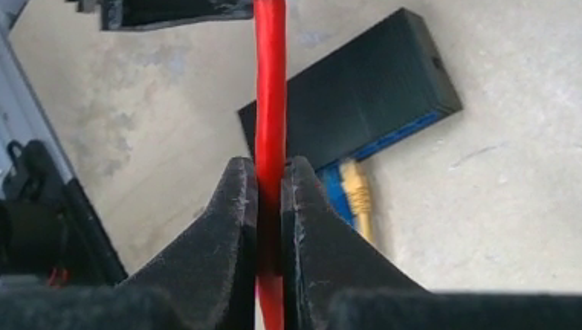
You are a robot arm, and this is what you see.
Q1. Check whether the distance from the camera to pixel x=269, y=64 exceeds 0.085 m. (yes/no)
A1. Yes

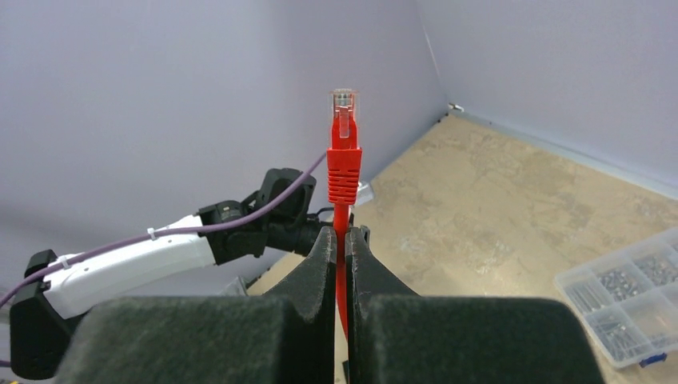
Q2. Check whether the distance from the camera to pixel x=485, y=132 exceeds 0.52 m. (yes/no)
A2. Yes

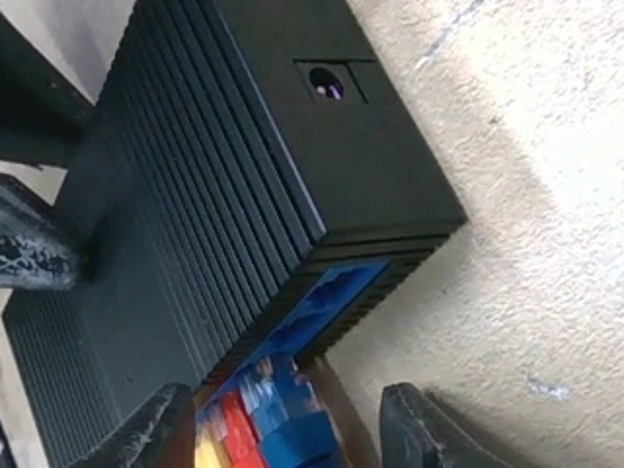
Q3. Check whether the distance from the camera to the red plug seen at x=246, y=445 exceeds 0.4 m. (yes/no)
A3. No

